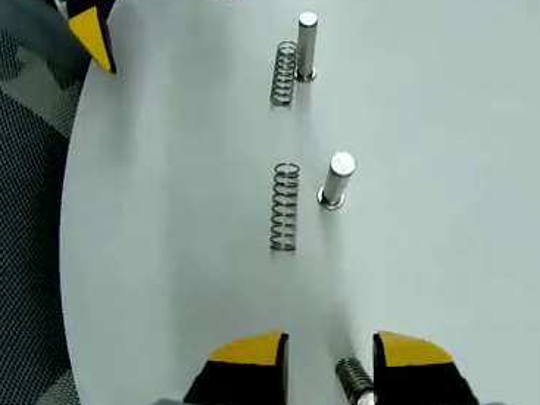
The depth gap between the sprung pin @ 356,385 and the farther point 115,396 is 4.6 centimeters.
The depth of point 349,195 is 19.0 centimeters.
The scene depth at point 115,152 is 21.3 centimeters.
From point 115,152 to point 524,121 it is 33.3 centimeters.
Point 109,171 is at a depth of 21.0 centimeters.
The camera's distance to point 283,173 comes out to 19.5 centimeters.
Point 524,121 is at a depth of 19.2 centimeters.
